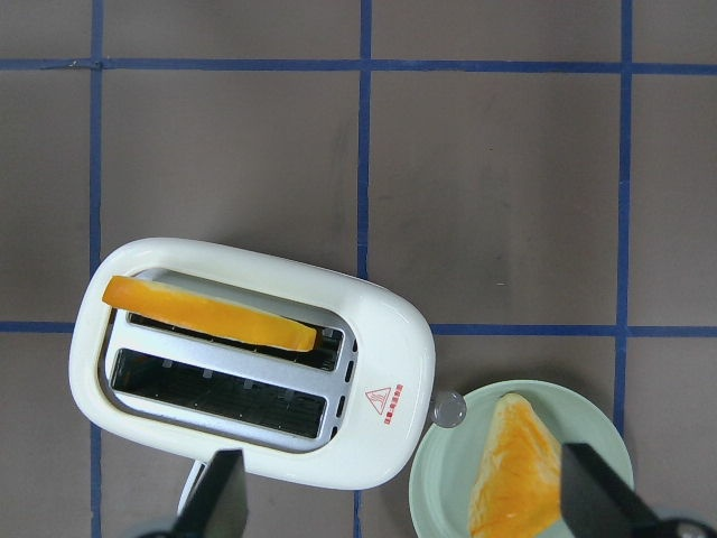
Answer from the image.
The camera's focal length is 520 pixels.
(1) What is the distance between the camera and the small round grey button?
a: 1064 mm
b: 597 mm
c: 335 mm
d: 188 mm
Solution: c
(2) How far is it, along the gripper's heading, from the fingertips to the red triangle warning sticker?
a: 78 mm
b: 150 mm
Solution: b
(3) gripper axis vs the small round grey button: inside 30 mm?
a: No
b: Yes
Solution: a
